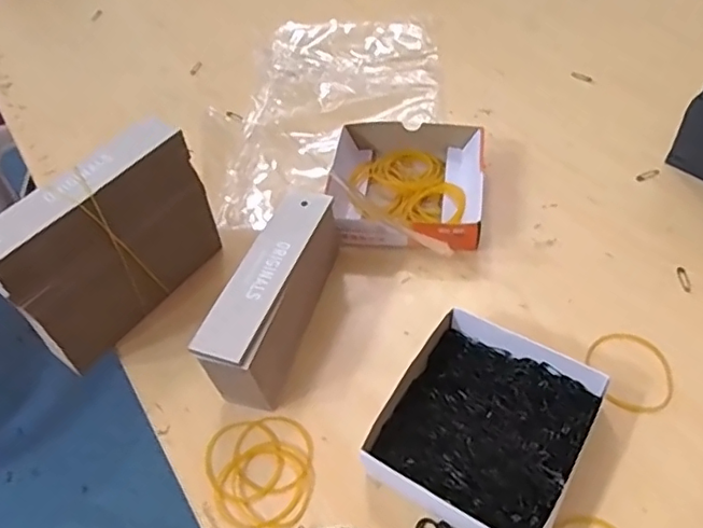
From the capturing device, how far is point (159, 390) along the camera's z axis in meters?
0.38

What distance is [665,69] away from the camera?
527mm

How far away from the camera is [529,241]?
1.373 ft

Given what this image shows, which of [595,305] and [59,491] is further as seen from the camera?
[59,491]

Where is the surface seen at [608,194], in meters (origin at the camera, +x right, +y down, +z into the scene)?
(0.189, -0.051, 0.441)

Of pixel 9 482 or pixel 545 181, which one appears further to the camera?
pixel 9 482

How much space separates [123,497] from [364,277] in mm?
878

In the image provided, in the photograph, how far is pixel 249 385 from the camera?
0.37m

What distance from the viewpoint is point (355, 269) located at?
16.60 inches

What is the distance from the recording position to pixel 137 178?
35.5cm

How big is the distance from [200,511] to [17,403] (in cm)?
108.9

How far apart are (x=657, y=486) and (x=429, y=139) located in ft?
0.93

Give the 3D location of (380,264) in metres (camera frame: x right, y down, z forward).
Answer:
(0.020, 0.000, 0.422)

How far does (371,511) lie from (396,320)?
11.9cm

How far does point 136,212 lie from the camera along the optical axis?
1.198 feet

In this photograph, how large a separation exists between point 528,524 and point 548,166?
0.898 feet

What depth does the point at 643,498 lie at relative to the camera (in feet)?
1.00

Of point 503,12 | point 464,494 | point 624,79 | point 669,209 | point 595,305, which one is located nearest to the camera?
point 464,494

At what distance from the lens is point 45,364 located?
1.26m

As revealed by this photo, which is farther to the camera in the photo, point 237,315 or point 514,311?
point 514,311

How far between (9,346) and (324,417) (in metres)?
1.17

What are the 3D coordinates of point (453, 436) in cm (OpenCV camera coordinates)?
(5.6, 9.4, 32.9)

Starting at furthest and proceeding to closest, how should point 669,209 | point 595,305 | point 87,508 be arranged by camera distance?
point 87,508 → point 669,209 → point 595,305
